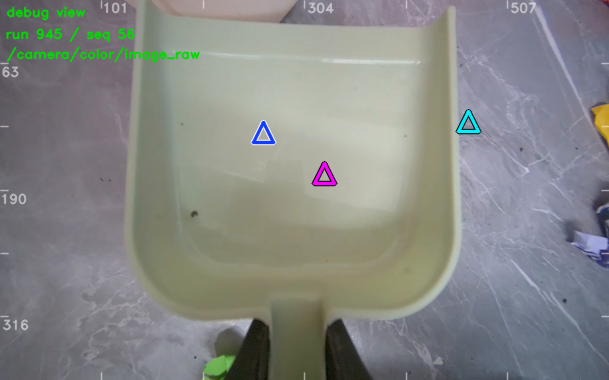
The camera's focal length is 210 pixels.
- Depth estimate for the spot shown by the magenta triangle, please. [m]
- 0.103 m
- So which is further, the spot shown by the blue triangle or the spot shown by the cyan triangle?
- the spot shown by the cyan triangle
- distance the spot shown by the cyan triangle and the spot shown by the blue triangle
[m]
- 0.162 m
